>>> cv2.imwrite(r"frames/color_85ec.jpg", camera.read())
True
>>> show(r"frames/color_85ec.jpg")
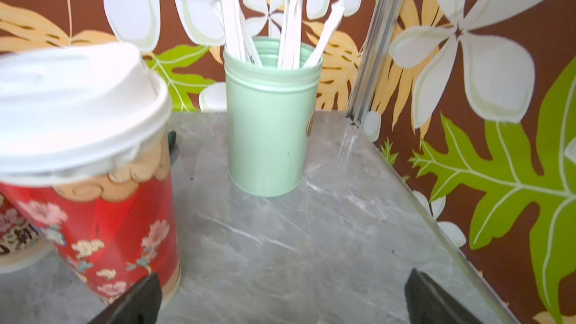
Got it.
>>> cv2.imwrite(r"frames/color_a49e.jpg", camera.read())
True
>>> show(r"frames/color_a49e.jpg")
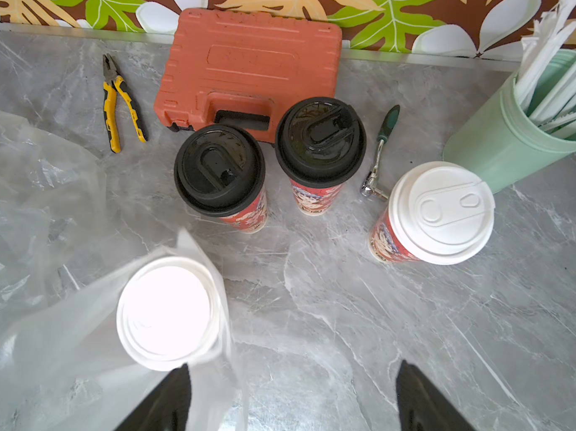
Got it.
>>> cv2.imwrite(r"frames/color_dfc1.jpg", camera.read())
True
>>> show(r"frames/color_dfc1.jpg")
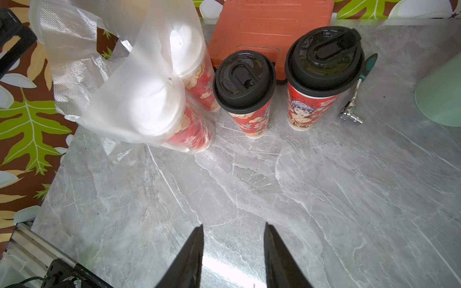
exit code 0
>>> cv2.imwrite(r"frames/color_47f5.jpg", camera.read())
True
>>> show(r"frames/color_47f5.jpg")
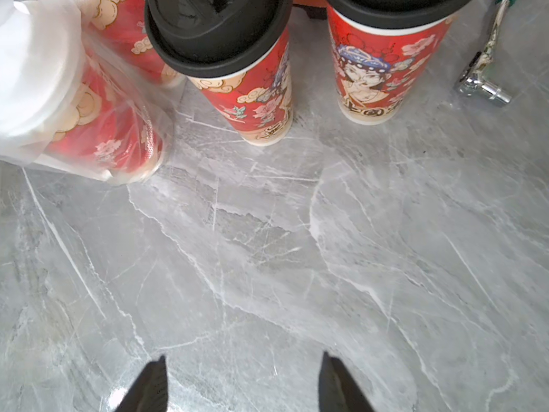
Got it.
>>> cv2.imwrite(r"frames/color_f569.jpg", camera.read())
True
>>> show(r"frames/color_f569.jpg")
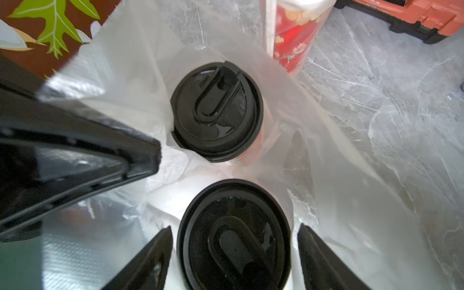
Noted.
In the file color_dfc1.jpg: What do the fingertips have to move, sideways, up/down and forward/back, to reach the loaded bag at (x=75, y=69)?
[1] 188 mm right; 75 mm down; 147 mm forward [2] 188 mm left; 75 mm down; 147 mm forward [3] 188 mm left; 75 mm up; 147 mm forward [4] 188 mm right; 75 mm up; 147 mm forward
3
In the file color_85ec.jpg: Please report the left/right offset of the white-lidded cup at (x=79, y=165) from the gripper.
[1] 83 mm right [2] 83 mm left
2
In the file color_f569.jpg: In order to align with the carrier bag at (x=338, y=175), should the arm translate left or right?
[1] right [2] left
1
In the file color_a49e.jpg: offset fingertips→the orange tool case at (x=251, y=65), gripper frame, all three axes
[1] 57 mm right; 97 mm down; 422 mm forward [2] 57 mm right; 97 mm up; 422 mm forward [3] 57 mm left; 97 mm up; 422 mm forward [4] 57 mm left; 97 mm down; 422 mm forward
3
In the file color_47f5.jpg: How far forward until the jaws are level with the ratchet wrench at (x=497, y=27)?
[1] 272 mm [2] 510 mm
1
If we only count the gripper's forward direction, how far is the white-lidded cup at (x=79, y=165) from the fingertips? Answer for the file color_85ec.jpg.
25 mm.
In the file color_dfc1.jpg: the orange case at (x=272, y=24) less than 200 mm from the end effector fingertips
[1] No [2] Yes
1
